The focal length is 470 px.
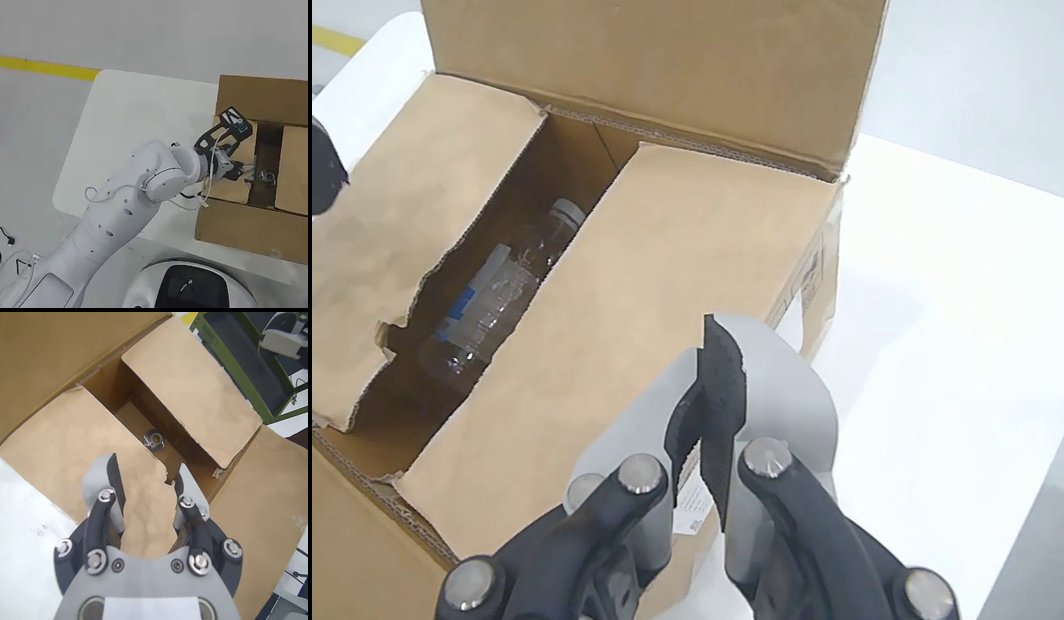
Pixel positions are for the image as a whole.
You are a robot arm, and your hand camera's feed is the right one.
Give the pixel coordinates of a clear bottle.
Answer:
[494,297]

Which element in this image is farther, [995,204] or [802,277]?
[995,204]

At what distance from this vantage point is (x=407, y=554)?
19.2 centimetres

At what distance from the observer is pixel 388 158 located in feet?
1.038

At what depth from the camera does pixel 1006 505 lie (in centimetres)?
27.2

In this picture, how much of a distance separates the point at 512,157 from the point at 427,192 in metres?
0.058

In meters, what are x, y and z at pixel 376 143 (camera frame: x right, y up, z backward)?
(-0.213, 0.112, -0.326)

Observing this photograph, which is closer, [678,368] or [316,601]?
[678,368]

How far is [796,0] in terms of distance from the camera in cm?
19.7

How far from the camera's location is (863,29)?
0.187m

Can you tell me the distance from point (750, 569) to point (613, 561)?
0.090ft

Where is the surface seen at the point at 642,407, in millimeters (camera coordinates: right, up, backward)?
(-12, -22, -103)

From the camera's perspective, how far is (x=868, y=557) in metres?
0.066

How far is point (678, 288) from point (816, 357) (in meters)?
0.167

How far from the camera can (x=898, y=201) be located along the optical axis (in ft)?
1.253

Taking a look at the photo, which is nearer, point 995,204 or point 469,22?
point 469,22

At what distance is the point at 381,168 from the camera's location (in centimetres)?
31.4

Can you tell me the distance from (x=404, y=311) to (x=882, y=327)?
31.5 cm
